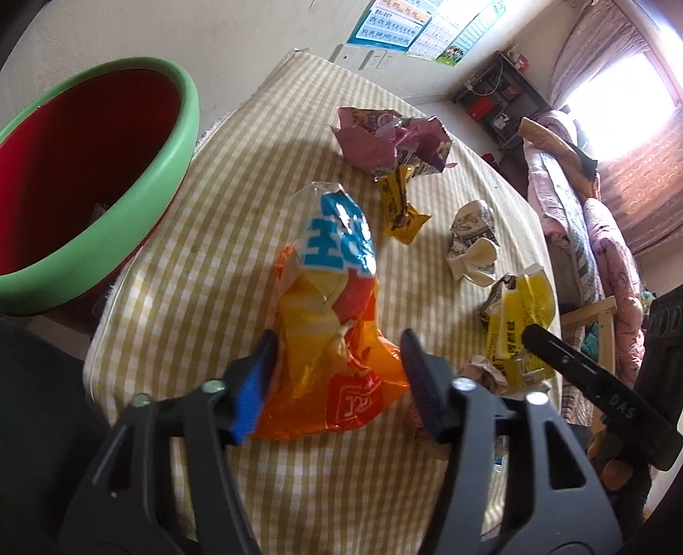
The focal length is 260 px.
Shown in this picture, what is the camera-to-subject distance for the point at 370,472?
0.428 ft

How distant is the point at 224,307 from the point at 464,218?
0.734ft

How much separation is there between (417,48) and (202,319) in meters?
1.186

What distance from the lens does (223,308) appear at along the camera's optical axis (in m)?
0.134

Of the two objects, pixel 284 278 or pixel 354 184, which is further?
pixel 354 184

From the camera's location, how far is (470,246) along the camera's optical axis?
208mm

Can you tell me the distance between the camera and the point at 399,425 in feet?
0.498

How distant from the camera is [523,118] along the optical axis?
3.615ft

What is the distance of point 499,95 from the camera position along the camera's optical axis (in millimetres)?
1743

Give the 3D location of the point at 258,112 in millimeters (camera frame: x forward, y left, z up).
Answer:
(198, 73, 140)

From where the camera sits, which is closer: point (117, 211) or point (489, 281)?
point (117, 211)

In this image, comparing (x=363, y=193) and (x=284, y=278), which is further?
(x=363, y=193)

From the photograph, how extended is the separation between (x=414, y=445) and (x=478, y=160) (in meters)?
0.423

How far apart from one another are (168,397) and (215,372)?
31mm

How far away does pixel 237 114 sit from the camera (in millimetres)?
191

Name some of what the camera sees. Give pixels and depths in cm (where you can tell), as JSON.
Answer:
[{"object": "green-rimmed red bin", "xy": [80, 178]}, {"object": "checked tablecloth", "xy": [214, 239], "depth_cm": 14.5}, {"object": "bed", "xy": [598, 221]}]

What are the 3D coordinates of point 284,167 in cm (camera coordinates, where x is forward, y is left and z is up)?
(18.9, 4.3, 7.8)

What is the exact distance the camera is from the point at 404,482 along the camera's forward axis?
0.134 meters
